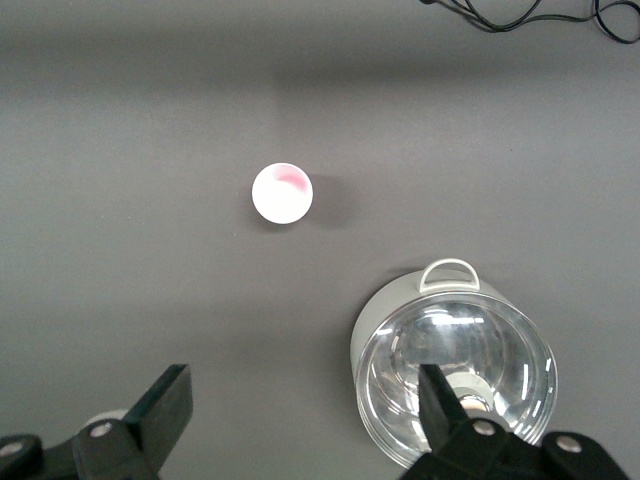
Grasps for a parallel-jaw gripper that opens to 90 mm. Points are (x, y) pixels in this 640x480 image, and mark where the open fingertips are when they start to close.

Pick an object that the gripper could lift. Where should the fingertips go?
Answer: [[285, 162], [287, 224]]

